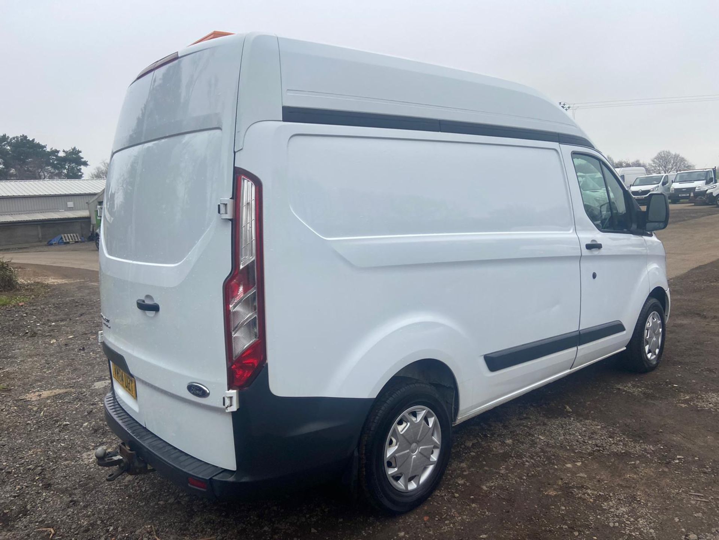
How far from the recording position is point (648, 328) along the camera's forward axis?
4.87 metres

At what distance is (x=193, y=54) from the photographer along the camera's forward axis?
8.36 ft

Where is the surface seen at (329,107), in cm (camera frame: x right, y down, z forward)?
(-14, -77, 254)

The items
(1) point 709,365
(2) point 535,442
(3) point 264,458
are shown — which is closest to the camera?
(3) point 264,458

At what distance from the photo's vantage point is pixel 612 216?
172 inches

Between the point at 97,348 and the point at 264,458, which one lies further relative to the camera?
the point at 97,348

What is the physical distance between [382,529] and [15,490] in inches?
90.2

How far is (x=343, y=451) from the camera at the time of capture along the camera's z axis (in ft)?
8.46

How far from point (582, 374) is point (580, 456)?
1727 mm

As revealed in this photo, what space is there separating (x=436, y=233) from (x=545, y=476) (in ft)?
5.44

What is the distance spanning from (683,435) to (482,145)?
2.47m

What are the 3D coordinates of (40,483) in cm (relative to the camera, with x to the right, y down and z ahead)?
(-201, 134, 336)

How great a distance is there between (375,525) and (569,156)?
9.45 ft

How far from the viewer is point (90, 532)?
2.84m

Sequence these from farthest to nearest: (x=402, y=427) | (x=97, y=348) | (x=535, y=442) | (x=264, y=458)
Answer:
(x=97, y=348) → (x=535, y=442) → (x=402, y=427) → (x=264, y=458)

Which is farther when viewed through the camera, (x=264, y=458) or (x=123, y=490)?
(x=123, y=490)

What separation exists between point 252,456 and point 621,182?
3.85m

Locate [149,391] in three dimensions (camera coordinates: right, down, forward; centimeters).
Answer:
(-107, 62, 272)

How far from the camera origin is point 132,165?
2.86 m

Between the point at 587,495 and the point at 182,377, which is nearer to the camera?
the point at 182,377

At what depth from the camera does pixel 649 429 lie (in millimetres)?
3834

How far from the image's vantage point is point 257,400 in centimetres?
229

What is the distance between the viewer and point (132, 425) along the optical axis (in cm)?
290
